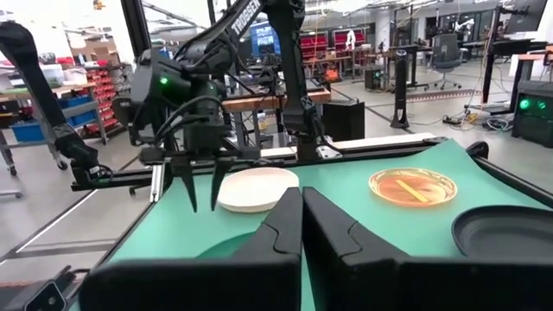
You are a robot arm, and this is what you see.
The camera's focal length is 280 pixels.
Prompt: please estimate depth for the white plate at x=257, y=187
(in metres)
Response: 0.630 m

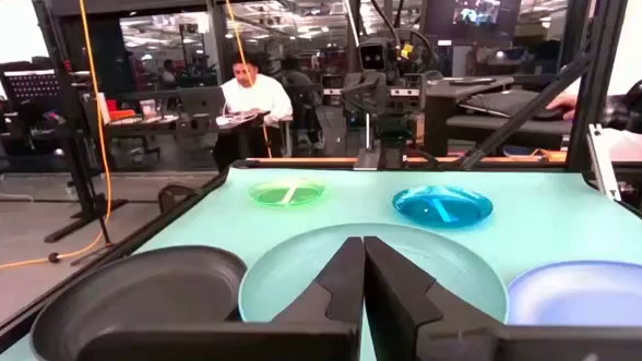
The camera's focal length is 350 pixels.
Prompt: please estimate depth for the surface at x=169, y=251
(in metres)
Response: 0.455 m

